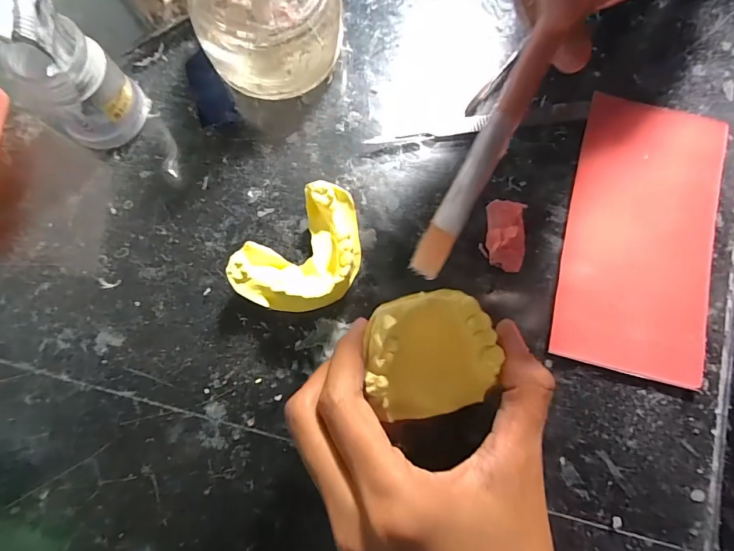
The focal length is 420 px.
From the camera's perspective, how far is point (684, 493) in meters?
0.202

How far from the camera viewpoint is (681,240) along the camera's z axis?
22.3cm

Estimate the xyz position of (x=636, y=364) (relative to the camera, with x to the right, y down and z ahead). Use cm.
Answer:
(13.5, 4.4, 21.0)

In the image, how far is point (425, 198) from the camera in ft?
0.748

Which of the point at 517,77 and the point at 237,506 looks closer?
the point at 517,77

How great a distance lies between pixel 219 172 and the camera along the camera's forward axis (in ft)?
0.756

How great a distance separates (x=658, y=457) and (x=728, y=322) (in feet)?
0.264

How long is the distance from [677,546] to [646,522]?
0.67 inches

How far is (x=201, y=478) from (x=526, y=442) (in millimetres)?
151

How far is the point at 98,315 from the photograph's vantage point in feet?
0.703

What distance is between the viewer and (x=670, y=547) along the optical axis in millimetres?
199

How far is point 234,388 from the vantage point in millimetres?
209

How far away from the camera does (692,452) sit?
20.6cm

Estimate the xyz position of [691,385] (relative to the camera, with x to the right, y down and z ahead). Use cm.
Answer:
(16.1, 5.4, 20.8)

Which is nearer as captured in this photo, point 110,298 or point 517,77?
point 517,77

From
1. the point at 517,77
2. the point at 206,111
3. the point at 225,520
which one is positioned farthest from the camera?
the point at 206,111

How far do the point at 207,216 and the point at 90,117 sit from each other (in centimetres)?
7.2

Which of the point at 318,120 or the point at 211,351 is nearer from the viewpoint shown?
the point at 211,351

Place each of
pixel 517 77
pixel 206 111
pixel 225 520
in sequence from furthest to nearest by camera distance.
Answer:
pixel 206 111 > pixel 225 520 > pixel 517 77

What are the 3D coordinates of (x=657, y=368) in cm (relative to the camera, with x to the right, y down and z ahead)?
(14.5, 4.7, 20.9)

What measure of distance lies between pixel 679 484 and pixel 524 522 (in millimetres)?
112

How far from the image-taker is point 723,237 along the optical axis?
22.8 cm

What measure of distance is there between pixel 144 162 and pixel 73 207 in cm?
4.5
